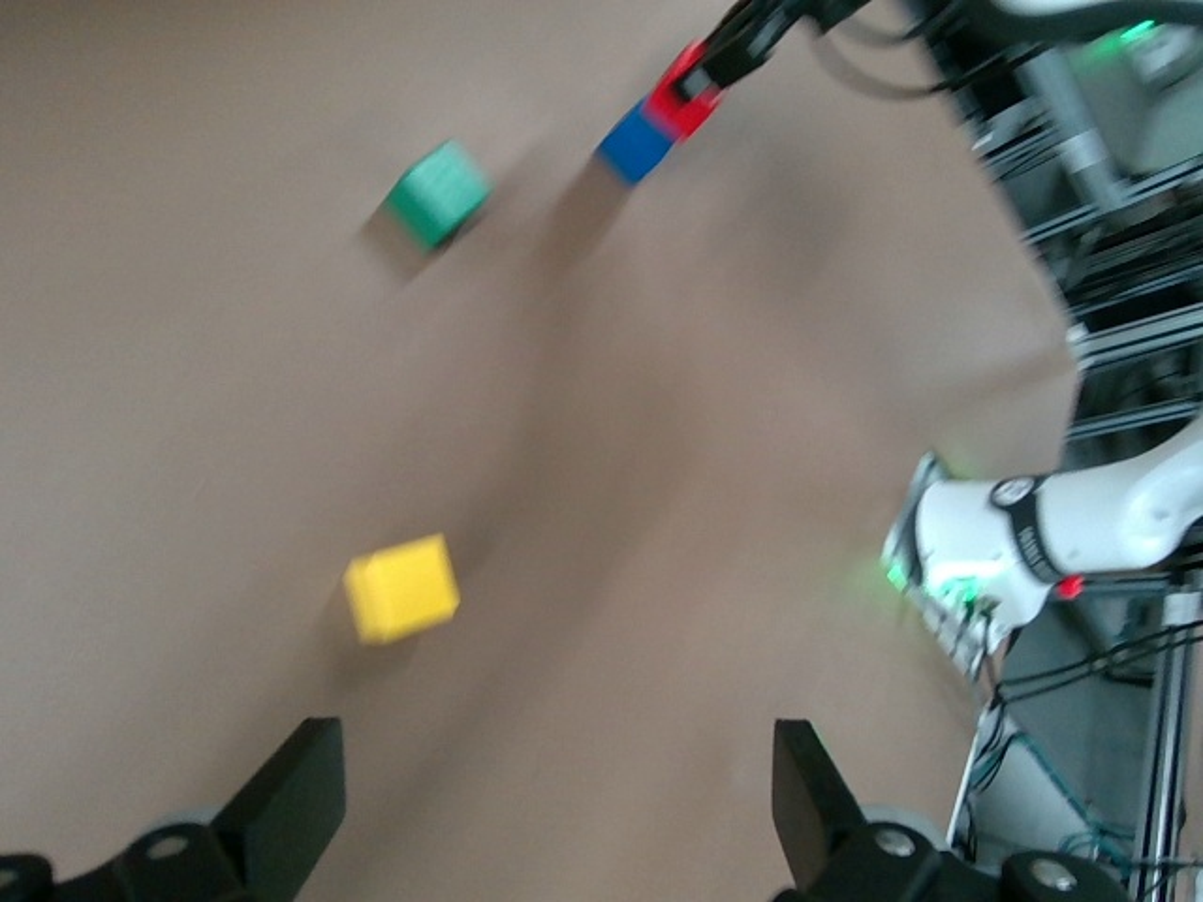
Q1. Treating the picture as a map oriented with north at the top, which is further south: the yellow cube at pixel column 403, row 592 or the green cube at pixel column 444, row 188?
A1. The yellow cube.

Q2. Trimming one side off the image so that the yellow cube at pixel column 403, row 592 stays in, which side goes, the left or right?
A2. Right.

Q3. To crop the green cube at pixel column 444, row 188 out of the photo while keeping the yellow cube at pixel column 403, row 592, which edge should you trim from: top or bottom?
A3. Top.

